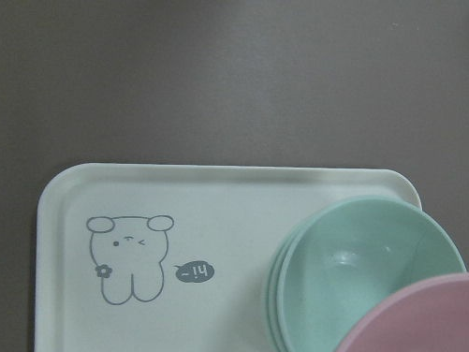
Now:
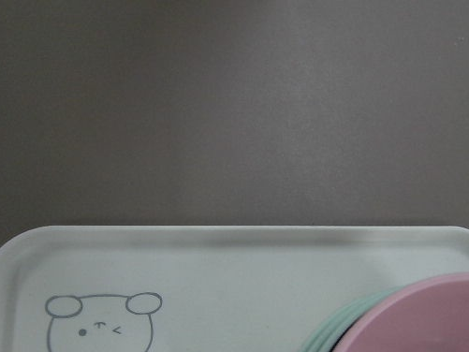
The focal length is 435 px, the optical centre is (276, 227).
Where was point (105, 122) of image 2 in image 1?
[120, 83]
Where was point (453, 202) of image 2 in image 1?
[386, 152]
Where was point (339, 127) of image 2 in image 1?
[301, 93]
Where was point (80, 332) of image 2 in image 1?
[114, 243]
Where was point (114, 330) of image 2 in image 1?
[139, 242]
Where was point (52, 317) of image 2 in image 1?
[92, 232]
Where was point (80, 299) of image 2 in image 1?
[113, 219]
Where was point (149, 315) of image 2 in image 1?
[164, 231]
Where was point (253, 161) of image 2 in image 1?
[236, 118]
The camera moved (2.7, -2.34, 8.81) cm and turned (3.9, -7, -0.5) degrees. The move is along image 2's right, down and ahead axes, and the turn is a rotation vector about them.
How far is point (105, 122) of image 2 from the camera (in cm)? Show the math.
Match in image 1: (120, 83)
Lens distortion: small
With the camera's turn undone = (120, 83) rotated by (-3.9, 7, 0.5) degrees = (181, 118)
Disparity in x = 181 - 105 = 76 px
Pixels from centre = 181 - 276 = -95 px
Depth = (focal length * move right - pixels from centre * move ahead) / disparity = (435 * 2.7 - (-95) * 8.81) / 76 = (1174.5 - (-836.95)) / 76 = 2011.45 / 76 = 26.5 cm
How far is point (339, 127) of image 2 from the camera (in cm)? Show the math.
Match in image 1: (301, 93)
Lens distortion: small
With the camera's turn undone = (301, 93) rotated by (-3.9, 7, 0.5) degrees = (355, 124)
Disparity in x = 355 - 339 = 16 px
Pixels from centre = 355 - 276 = 79 px
Depth = (focal length * move right - pixels from centre * move ahead) / disparity = (435 * 2.7 - 79 * 8.81) / 16 = (1174.5 - 695.99) / 16 = 478.51 / 16 = 29.9 cm
